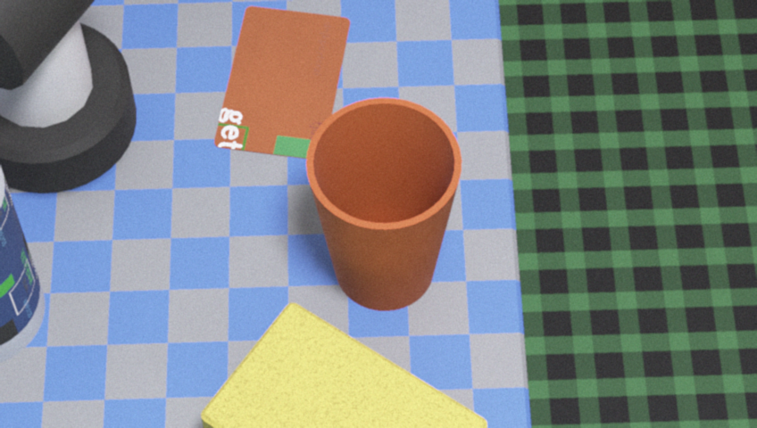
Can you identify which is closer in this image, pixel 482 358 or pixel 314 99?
pixel 482 358

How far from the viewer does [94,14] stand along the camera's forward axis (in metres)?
0.95

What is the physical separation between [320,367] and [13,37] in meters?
0.19

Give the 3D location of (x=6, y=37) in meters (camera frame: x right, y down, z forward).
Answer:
(-0.155, -0.074, 0.784)

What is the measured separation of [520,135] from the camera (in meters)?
1.68

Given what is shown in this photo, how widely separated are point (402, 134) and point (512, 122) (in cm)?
86.5

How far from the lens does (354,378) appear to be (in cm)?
80.6

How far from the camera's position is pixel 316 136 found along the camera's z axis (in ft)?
2.63

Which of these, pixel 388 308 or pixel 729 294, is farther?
pixel 729 294

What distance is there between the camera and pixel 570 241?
5.315ft

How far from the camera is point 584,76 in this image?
5.602 ft

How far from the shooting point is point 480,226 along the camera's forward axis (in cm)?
88.7

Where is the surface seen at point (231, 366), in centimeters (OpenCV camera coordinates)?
(-6.7, 6.9, 85.0)

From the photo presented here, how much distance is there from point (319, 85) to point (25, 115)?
14.8 cm

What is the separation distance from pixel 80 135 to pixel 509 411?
0.773 ft

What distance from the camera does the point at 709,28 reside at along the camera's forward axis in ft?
5.69
